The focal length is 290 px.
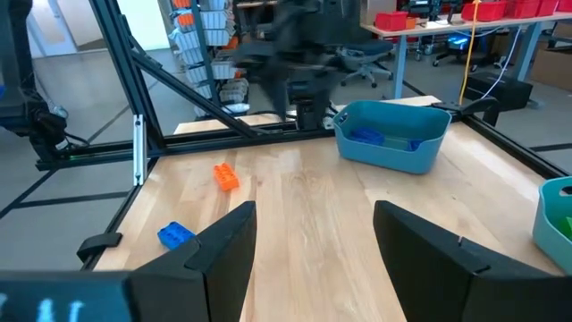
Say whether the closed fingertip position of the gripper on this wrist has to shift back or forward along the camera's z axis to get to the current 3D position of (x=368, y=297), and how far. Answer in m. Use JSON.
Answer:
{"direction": "forward", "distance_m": 0.220}

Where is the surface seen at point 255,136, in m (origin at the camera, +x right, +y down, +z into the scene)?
(-0.075, -0.059, 0.673)

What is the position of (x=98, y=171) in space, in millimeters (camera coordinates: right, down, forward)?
(-1673, 82, 2542)

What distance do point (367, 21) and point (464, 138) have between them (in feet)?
7.571

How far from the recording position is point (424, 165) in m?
0.495

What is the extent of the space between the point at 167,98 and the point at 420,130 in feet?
11.047

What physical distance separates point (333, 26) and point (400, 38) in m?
2.481

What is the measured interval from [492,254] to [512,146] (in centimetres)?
60.7

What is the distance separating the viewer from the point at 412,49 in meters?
4.428

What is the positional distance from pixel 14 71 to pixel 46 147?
6.57 inches

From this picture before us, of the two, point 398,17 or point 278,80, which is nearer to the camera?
point 278,80

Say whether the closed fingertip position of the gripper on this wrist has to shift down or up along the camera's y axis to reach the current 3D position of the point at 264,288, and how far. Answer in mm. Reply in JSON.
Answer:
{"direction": "down", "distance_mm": 135}

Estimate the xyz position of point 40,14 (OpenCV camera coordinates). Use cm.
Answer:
(-333.1, -198.4, 387.0)

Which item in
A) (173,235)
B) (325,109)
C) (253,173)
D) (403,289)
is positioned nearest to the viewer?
(403,289)

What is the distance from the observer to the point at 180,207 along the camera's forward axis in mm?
504

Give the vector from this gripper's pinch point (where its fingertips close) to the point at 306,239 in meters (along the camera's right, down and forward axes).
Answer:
(0.016, 0.092, 0.305)

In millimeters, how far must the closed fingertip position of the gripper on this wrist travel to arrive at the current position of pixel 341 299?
267

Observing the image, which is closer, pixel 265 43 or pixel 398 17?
pixel 265 43

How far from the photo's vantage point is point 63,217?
203.0cm

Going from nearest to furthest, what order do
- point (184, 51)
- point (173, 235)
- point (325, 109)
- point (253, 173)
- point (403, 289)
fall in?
1. point (403, 289)
2. point (173, 235)
3. point (253, 173)
4. point (325, 109)
5. point (184, 51)

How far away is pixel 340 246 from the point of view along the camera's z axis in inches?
15.57

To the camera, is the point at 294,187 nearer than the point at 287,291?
No

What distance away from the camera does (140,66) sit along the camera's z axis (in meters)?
0.576

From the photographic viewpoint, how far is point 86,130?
2.991 m

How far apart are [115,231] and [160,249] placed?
0.104 m

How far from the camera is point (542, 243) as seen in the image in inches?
13.66

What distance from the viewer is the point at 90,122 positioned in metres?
3.144
